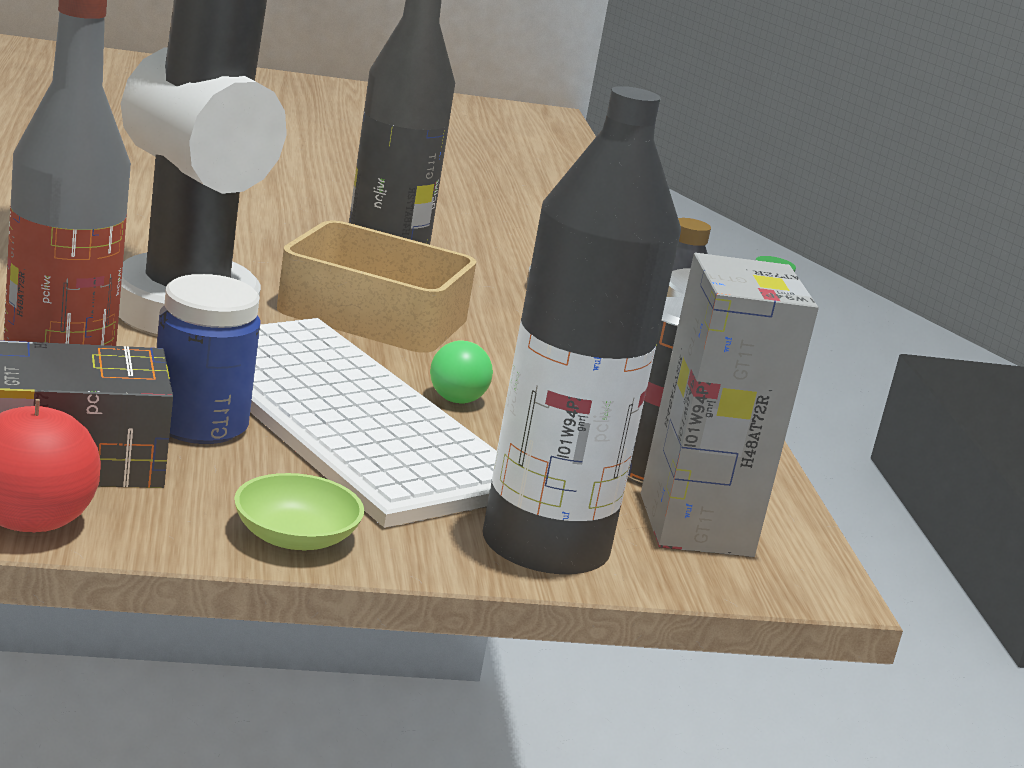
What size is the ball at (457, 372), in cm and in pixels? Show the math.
Actual size ≈ 4.8 cm
Edge pixels: (430, 372), (492, 372)
Apparent size = 492 - 430 = 62 px
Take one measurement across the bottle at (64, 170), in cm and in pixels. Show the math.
Actual size ≈ 7.5 cm
Edge pixels: (12, 168), (129, 174)
Apparent size = √((129 - 12)² + (174 - 168)²) = 117 px
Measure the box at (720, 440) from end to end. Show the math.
Actual size ≈ 20.2 cm
Edge pixels: (696, 550), (760, 261)
Apparent size = √((760 - 696)² + (550 - 261)²) = 296 px
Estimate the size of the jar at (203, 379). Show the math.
Actual size ≈ 11.8 cm
Edge pixels: (197, 443), (214, 275)
Apparent size = √((214 - 197)² + (443 - 275)²) = 169 px
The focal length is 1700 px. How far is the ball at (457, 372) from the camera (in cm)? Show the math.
Distance from the camera = focal length · actual size / apparent size = 1700 · 4.8 / 62 = 131.6 cm
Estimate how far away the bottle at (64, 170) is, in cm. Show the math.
Distance from the camera = focal length · actual size / apparent size = 1700 · 7.5 / 117 = 109.0 cm
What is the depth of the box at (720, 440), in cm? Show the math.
Distance from the camera = focal length · actual size / apparent size = 1700 · 20.2 / 296 = 116.0 cm
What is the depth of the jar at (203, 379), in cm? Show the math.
Distance from the camera = focal length · actual size / apparent size = 1700 · 11.8 / 169 = 118.7 cm
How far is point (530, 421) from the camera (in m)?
1.077
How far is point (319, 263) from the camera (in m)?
1.407
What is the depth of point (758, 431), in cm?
113.6
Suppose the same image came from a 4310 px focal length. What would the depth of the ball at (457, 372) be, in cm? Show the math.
Distance from the camera = focal length · actual size / apparent size = 4310 · 4.8 / 62 = 333.7 cm
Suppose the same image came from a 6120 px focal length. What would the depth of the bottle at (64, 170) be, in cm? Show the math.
Distance from the camera = focal length · actual size / apparent size = 6120 · 7.5 / 117 = 392.3 cm
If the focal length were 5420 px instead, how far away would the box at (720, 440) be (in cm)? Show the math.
Distance from the camera = focal length · actual size / apparent size = 5420 · 20.2 / 296 = 369.9 cm
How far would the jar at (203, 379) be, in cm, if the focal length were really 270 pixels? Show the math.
Distance from the camera = focal length · actual size / apparent size = 270 · 11.8 / 169 = 18.9 cm
